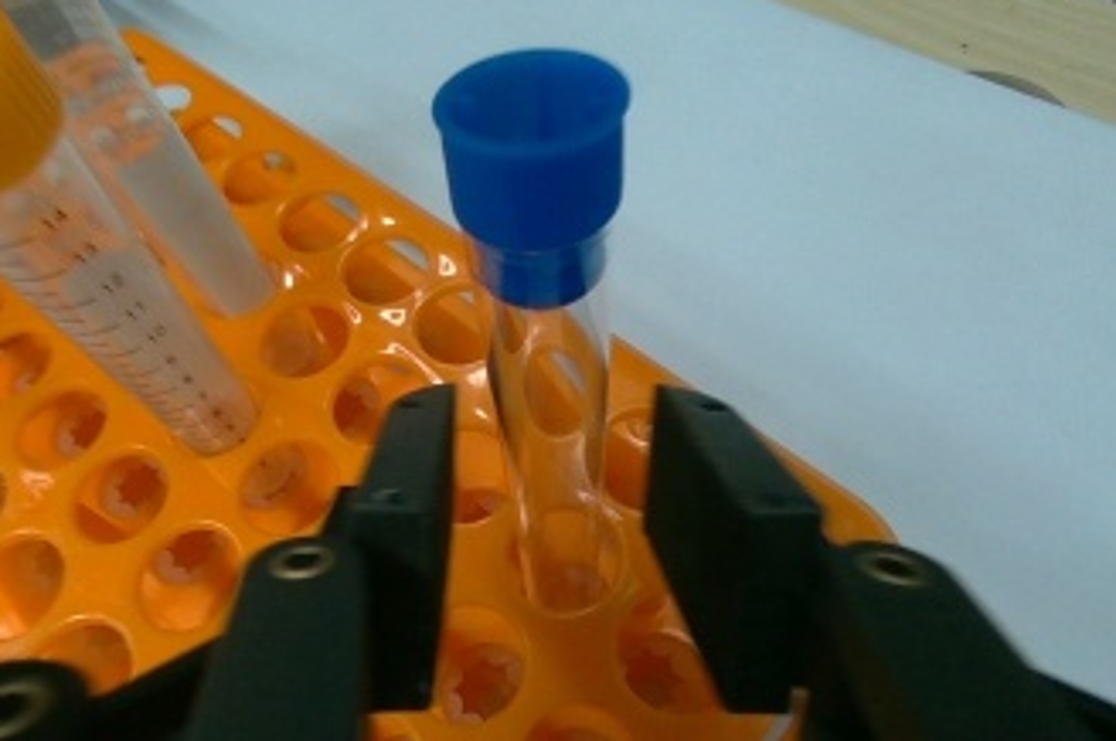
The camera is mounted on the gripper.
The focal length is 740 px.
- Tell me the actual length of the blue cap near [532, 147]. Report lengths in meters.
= 0.023
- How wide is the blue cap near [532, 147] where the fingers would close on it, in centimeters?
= 1.4
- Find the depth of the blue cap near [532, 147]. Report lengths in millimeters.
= 57
